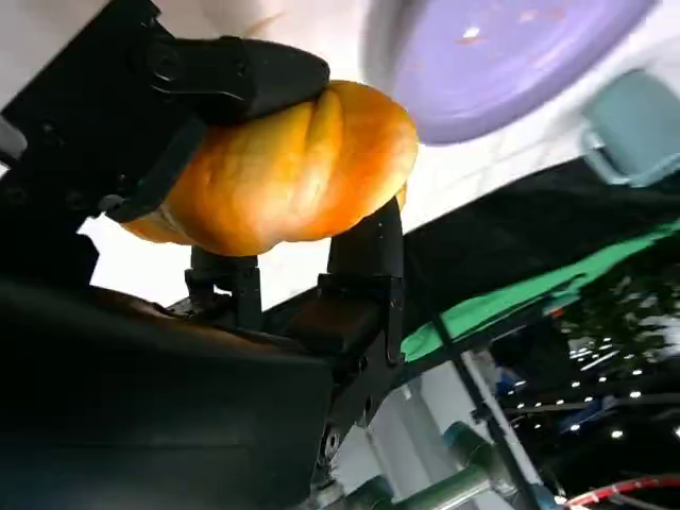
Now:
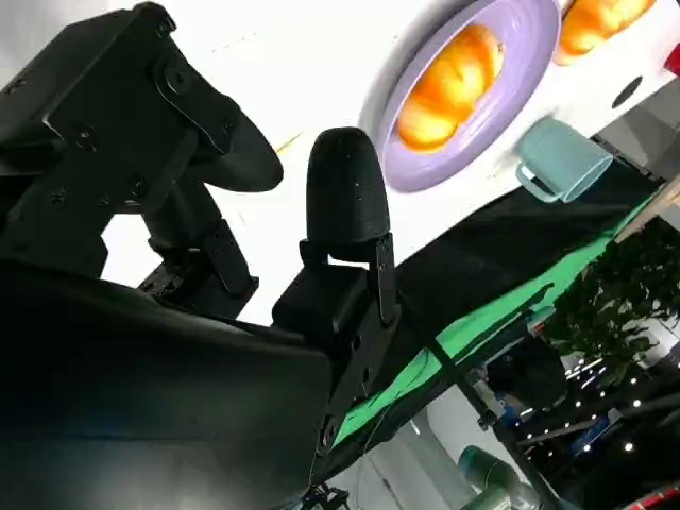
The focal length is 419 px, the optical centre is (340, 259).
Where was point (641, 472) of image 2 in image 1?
[622, 458]
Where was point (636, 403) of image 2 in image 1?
[635, 394]
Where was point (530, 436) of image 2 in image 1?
[521, 406]
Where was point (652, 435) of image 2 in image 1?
[644, 425]
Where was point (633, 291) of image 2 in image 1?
[661, 287]
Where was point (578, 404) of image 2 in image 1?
[575, 384]
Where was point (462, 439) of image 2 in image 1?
[451, 411]
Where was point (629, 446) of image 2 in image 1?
[617, 433]
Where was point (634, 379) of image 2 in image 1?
[639, 372]
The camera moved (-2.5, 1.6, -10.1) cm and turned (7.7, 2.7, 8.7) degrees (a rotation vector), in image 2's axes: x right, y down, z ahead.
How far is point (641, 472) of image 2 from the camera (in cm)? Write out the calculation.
Match in image 1: (622, 458)
Lens distortion: small
With the camera's turn undone = (622, 458) rotated by (-7.7, -2.7, -8.7) degrees = (644, 477)
Parallax in y = 477 - 472 = 5 px, too small to triangulate
Depth ≈ 485.2 cm
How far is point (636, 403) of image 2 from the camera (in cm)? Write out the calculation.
Match in image 1: (635, 394)
Lens distortion: small
With the camera's turn undone = (635, 394) rotated by (-7.7, -2.7, -8.7) degrees = (640, 407)
Parallax in x = 640 - 636 = 4 px, too small to triangulate
Depth ≈ 515.6 cm
